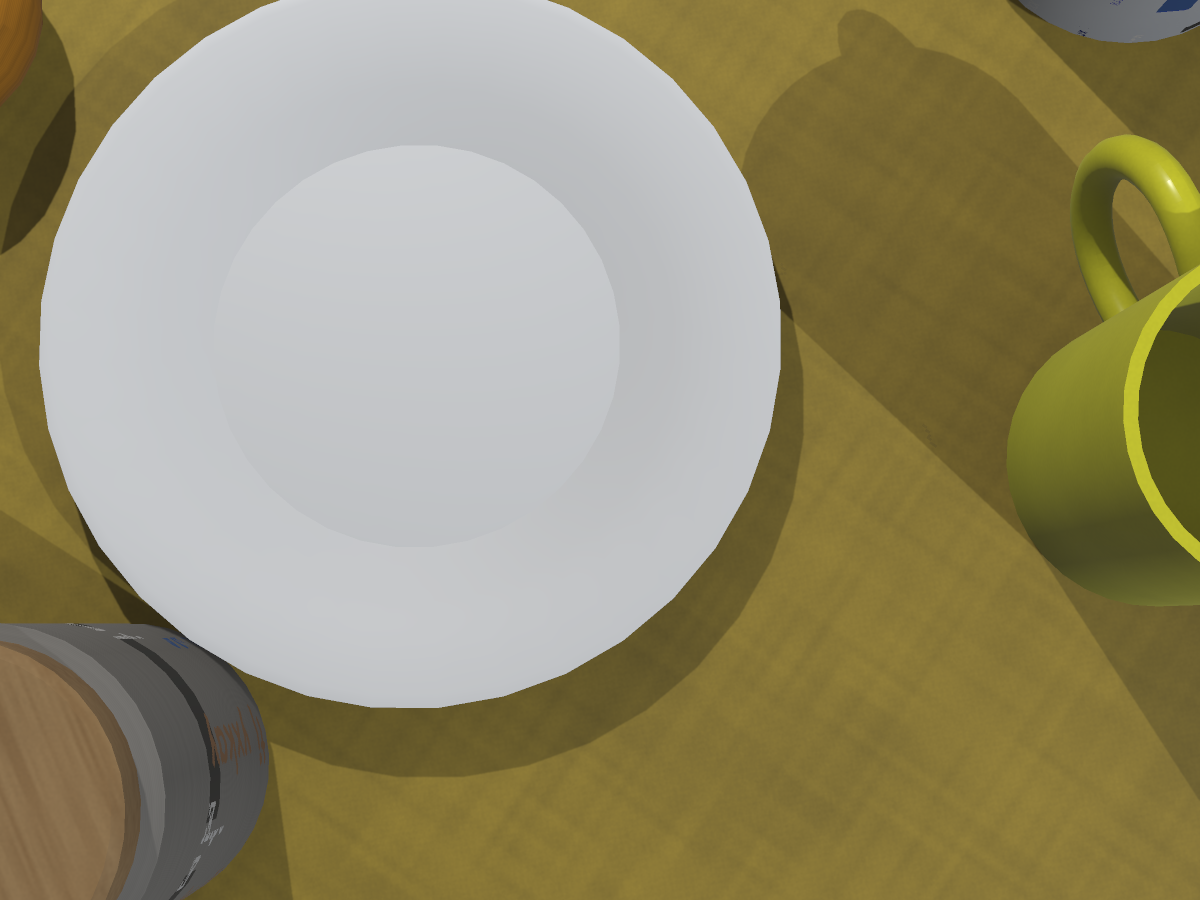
- Tell me the distance from the camera to the plate @ (x=410, y=345). Measure in centimetres. Return JSON.
- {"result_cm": 45.4}
- How much farther than the spot at (x=1187, y=535) is the spot at (x=65, y=250) from the camera? Measure in centimetres. Return JSON.
- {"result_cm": 8.9}
- Tell me how far into the scene the mug @ (x=1094, y=402) sits, measured from the camera. Measure in centimetres. Return JSON.
- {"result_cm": 37.6}
